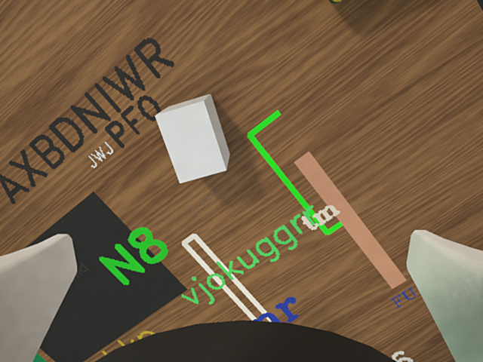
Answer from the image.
Operator: Quick check: fingertips to the block at [194, 138], along the approach axis, how far, in mm? Answer in JSON.
Robot: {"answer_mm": 106}
Operator: how far do the fingers have to go forward to get to the spot at pixel [179, 211]
[mm] Answer in JSON.
Robot: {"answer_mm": 139}
Operator: How far should the end effector advance along its axis to be level with the spot at pixel [148, 182], in mm? Answer in JSON.
Robot: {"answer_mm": 141}
Operator: Tool tip moves 220 mm along its heading. Still short of the spot at pixel [369, 240] afterwards? Answer in JSON.
Robot: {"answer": false}
